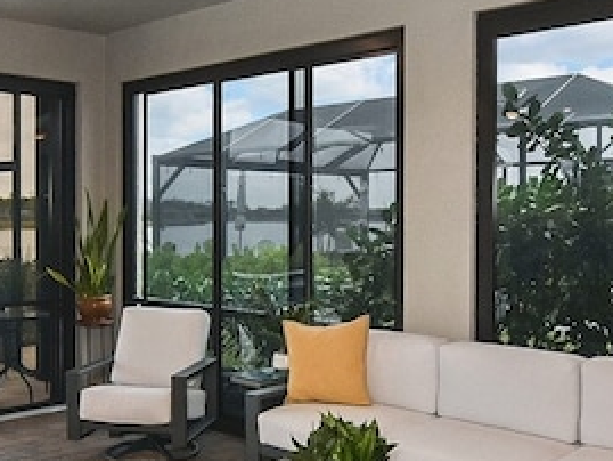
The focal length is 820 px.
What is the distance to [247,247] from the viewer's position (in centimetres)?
577

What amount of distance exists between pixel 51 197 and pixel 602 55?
4.25m

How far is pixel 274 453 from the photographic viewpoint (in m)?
4.06

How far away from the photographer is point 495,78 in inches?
175

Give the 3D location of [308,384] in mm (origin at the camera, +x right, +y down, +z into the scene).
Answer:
(9, 806, 4243)

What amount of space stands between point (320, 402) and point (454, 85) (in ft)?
6.02

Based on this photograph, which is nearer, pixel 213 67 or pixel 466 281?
pixel 466 281

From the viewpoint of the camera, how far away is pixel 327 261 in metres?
5.22

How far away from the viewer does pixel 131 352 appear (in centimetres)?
525

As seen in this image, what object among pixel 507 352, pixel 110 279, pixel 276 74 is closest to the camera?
pixel 507 352

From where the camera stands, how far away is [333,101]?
521 cm

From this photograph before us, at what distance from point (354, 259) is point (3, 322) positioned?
288 centimetres

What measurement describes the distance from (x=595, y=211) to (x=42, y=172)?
4235 mm

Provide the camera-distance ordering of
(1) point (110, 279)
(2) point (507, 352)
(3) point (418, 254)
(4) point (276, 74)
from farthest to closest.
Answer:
1. (1) point (110, 279)
2. (4) point (276, 74)
3. (3) point (418, 254)
4. (2) point (507, 352)

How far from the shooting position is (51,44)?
6350 mm

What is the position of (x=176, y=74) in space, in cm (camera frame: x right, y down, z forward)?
(-97, -116, 614)

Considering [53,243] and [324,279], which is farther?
[53,243]

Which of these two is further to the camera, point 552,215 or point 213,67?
point 213,67

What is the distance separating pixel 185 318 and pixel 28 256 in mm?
1780

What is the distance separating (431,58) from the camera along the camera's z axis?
4566mm

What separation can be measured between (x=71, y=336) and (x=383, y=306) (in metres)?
2.88

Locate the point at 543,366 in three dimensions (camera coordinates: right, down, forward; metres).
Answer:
(1.07, 0.62, 3.71)

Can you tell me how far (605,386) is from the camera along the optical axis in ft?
11.5
